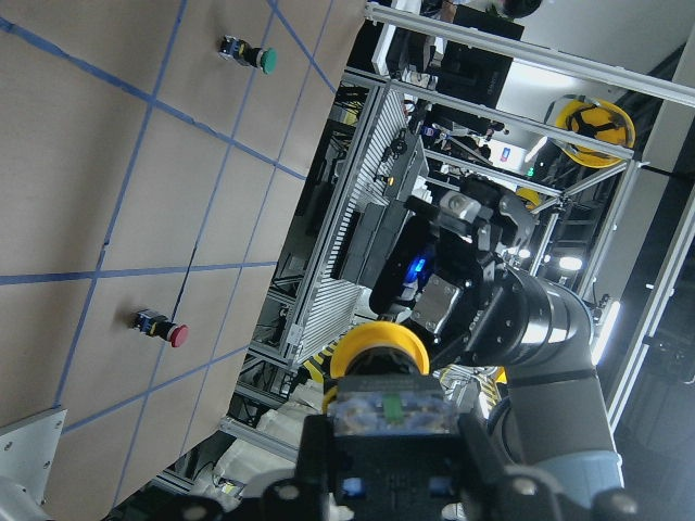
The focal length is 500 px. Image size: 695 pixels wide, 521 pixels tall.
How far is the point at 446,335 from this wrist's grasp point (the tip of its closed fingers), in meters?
0.14

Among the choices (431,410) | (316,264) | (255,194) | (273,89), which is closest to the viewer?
(431,410)

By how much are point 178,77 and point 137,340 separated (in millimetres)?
422

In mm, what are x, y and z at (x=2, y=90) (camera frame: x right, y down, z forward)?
(-314, -155, 452)

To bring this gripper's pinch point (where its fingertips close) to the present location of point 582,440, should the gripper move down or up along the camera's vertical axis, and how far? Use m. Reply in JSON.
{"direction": "down", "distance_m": 0.083}

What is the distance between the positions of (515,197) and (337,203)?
1.69 m

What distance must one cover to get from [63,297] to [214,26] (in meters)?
0.43

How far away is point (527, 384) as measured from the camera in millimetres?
422

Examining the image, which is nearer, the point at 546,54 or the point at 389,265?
the point at 389,265

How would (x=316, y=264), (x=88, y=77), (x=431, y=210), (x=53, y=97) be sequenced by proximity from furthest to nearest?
1. (x=316, y=264)
2. (x=88, y=77)
3. (x=53, y=97)
4. (x=431, y=210)

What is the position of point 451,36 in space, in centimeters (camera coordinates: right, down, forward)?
(25.2, -56.7, 126.0)

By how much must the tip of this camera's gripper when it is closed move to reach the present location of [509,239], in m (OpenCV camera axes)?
(0.083, -0.071, 0.142)

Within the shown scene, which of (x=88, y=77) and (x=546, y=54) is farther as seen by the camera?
(x=546, y=54)

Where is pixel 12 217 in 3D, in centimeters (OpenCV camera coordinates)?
(-34.4, -4.6, 51.1)

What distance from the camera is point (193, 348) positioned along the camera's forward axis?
3.451 feet

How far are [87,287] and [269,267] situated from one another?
675 millimetres

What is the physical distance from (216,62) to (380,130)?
1359mm

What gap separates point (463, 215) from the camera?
25.8 cm

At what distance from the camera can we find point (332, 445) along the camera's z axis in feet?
0.44

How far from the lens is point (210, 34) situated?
2.351ft

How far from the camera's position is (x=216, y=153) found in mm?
855

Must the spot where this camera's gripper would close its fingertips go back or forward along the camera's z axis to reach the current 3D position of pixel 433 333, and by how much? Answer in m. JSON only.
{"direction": "forward", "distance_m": 0.130}

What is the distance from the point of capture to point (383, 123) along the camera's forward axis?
6.728ft

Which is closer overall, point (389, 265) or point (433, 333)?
point (433, 333)

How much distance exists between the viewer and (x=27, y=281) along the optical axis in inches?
22.03

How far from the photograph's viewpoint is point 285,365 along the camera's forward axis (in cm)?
199.3

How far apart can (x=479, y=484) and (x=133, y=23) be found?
62.7 centimetres
